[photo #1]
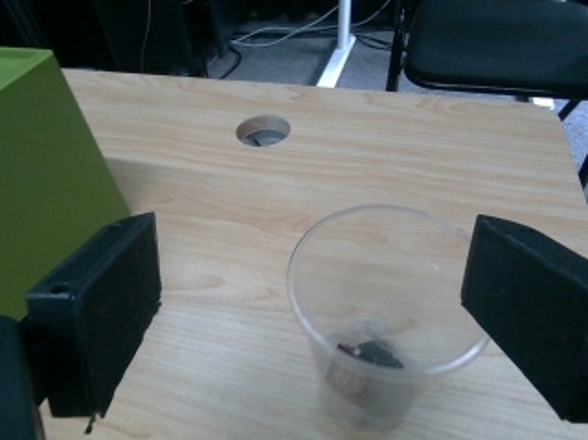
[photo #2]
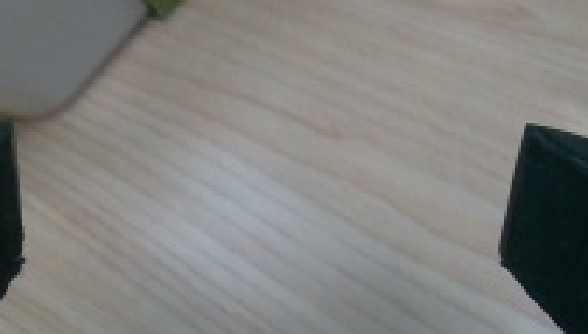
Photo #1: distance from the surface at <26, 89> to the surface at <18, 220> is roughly 68 mm
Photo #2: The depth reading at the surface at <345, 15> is 251 mm.
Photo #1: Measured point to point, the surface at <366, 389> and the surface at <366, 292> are 47 mm apart.
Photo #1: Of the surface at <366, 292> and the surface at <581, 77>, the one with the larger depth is the surface at <581, 77>.
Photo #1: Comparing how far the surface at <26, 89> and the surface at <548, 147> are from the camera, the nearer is the surface at <26, 89>.
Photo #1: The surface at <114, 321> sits 72 mm from the camera.
